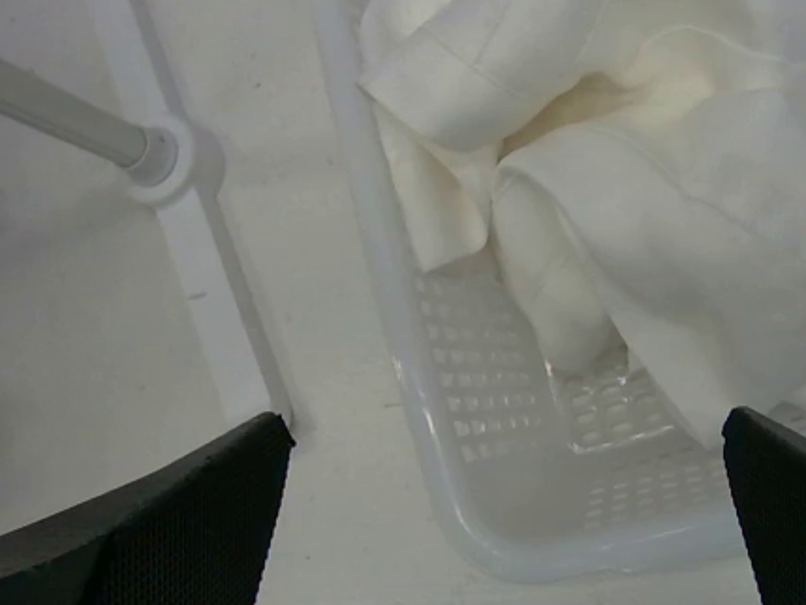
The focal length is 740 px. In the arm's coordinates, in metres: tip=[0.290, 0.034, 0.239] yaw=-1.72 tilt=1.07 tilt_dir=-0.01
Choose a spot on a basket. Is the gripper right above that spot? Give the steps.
Basket: at (558, 478)
Going straight down, the gripper lands at: (624, 434)
Gap right in the picture ≈ -0.027 m
Gap up in the picture ≈ -0.020 m
Picture right, in the arm's axes = (cos(yaw), sin(yaw)) = (cos(-1.72), sin(-1.72)) = (-0.149, -0.989)
Picture up, in the arm's axes = (-sin(yaw), cos(yaw)) = (0.989, -0.149)
Move = gap right · picture right + gap up · picture up = -0.027 · (-0.149, -0.989) + (-0.020) · (0.989, -0.149) = (-0.016, 0.030) m
Goal = tip + move = (0.290, 0.034) + (-0.016, 0.030) = (0.274, 0.064) m
Length of the move = √((-0.016)² + 0.030²) = 0.034 m
Lined up (within 0.02 m)? 0.034 ≥ 0.02, so no
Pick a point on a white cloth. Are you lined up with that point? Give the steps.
White cloth: at (679, 49)
Going straight down, the gripper lands at: (624, 434)
Gap right in the picture ≈ 0.036 m
Gap up in the picture ≈ 0.147 m
Picture right, in the arm's axes = (cos(yaw), sin(yaw)) = (cos(-1.72), sin(-1.72)) = (-0.149, -0.989)
Picture up, in the arm's axes = (-sin(yaw), cos(yaw)) = (0.989, -0.149)
Move = gap right · picture right + gap up · picture up = 0.036 · (-0.149, -0.989) + 0.147 · (0.989, -0.149) = (0.140, -0.058) m
Goal = tip + move = (0.290, 0.034) + (0.140, -0.058) = (0.430, -0.024) m
Length of the move = √(0.140² + (-0.058)²) = 0.152 m
Lined up (within 0.02 m)? 0.152 ≥ 0.02, so no
